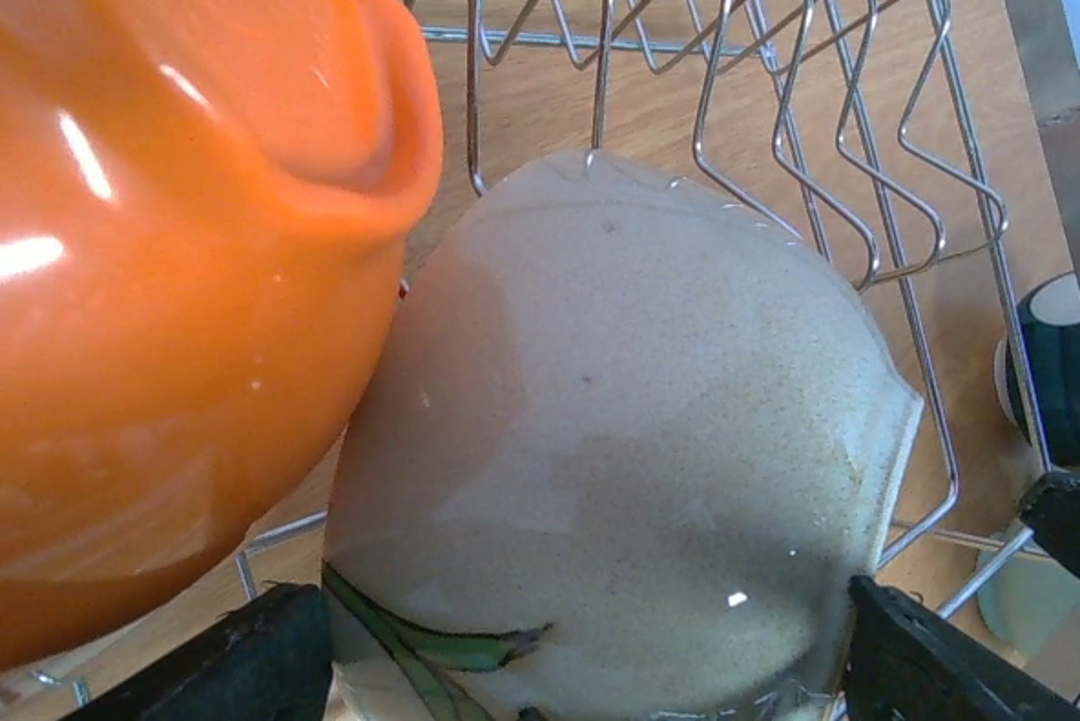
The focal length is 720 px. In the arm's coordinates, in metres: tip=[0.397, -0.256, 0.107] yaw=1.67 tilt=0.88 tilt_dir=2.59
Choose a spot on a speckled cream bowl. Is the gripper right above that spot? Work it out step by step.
Speckled cream bowl: at (633, 428)
Where the gripper would land: (582, 625)
Offset right in the image ≈ -0.008 m (as if seen from straight overhead; perspective puts the point's pixel right of the landing spot)
Offset up in the image ≈ 0.024 m
Image right, in the arm's axes = (cos(yaw), sin(yaw)) = (cos(1.67), sin(1.67)) = (-0.099, 0.995)
Image up, in the arm's axes = (-sin(yaw), cos(yaw)) = (-0.995, -0.099)
Move = offset right · image right + offset up · image up = -0.008 · (-0.099, 0.995) + 0.024 · (-0.995, -0.099) = (-0.023, -0.010) m
New position = tip + move = (0.397, -0.256) + (-0.023, -0.010) = (0.374, -0.266) m
Distance to move = √((-0.023)² + (-0.010)²) = 0.025 m
Lined up (within 0.02 m)? 0.025 ≥ 0.02, so no
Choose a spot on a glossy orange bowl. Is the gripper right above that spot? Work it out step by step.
Glossy orange bowl: at (152, 187)
Where the gripper would land: (582, 625)
Offset right in the image ≈ -0.057 m
Offset up in the image ≈ 0.037 m
Image right, in the arm's axes = (cos(yaw), sin(yaw)) = (cos(1.67), sin(1.67)) = (-0.099, 0.995)
Image up, in the arm's axes = (-sin(yaw), cos(yaw)) = (-0.995, -0.099)
Move = offset right · image right + offset up · image up = -0.057 · (-0.099, 0.995) + 0.037 · (-0.995, -0.099) = (-0.031, -0.060) m
New position = tip + move = (0.397, -0.256) + (-0.031, -0.060) = (0.366, -0.316) m
Distance to move = √((-0.031)² + (-0.060)²) = 0.068 m
Lined up (within 0.02 m)? 0.068 ≥ 0.02, so no
